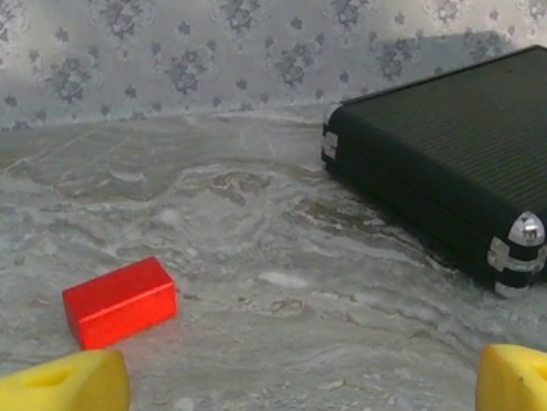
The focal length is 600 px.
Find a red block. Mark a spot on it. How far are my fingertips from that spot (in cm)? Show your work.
Where the fingertips would meet: pixel (300, 380), depth ≈ 9.3 cm
Red block: pixel (126, 300), depth ≈ 35.0 cm
Ahead = object depth − fingertip depth = 35.0 − 9.3 = 25.7 cm
Right of the fingertips ≈ -9.8 cm
Down from the fingertips ≈ 5.0 cm
Distance = √(ahead² + right² + down²) = √(25.7² + (-9.8)² + 5.0²) = 28.0 cm
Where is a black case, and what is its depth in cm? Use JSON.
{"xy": [526, 161], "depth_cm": 42.5}
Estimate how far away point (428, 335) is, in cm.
37.5
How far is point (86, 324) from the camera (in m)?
0.338
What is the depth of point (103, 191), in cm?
49.3
